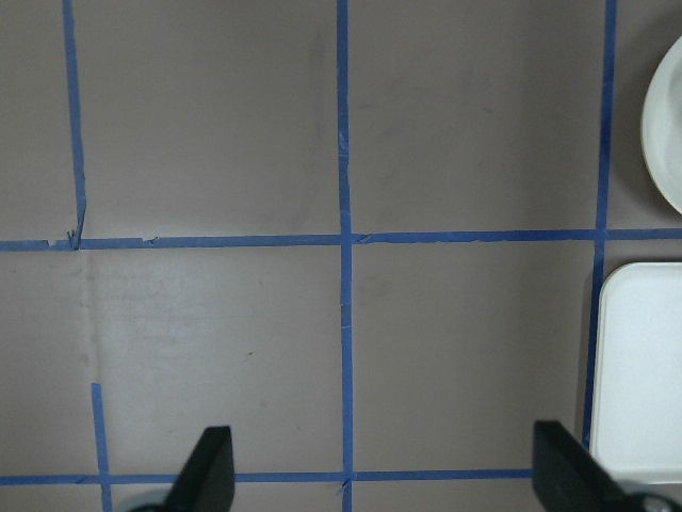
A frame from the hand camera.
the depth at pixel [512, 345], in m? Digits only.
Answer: 0.477
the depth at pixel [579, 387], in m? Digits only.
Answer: 0.482
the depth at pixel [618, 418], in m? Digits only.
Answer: 0.484
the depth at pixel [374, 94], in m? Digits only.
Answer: 0.444
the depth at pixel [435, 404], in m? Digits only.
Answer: 0.486
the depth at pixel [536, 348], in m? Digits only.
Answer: 0.477
